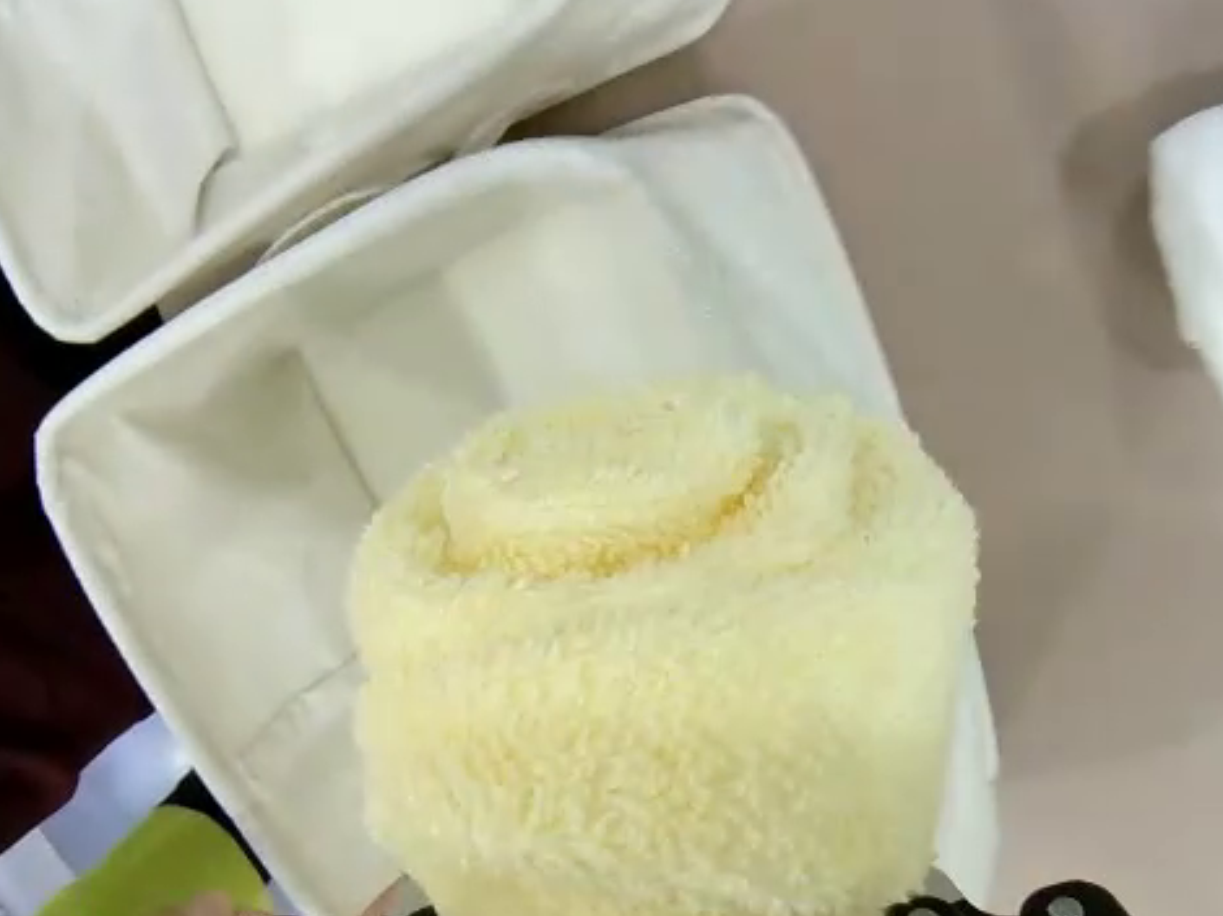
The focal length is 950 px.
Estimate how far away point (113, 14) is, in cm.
27.7
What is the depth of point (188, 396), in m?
0.284
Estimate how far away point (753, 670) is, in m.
0.087
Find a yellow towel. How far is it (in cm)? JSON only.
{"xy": [662, 620], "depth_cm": 8.8}
